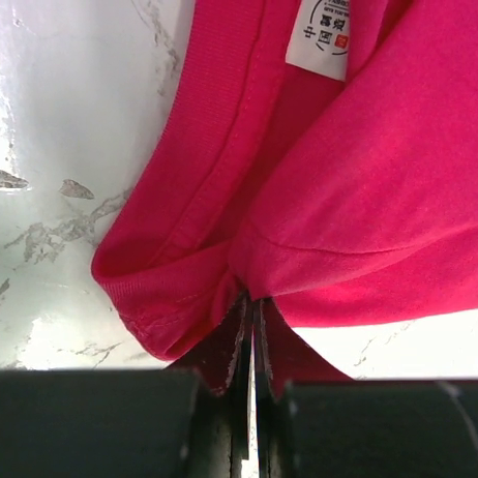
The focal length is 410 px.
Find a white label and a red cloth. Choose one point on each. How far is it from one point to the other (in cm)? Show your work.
White label: at (319, 43), depth ~ 11.0 cm
Red cloth: at (407, 190), depth ~ 13.7 cm
Difference across the image ~ 5.0 cm
Depth difference = 13.7 - 11.0 = 2.7 cm
Straight-line distance = sqrt(difference across the image**2 + depth difference**2) = sqrt(5.0**2 + 2.7**2) = 5.7 cm
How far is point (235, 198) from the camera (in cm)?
13.0
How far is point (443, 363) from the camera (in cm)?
26.5
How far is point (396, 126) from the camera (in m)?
0.122
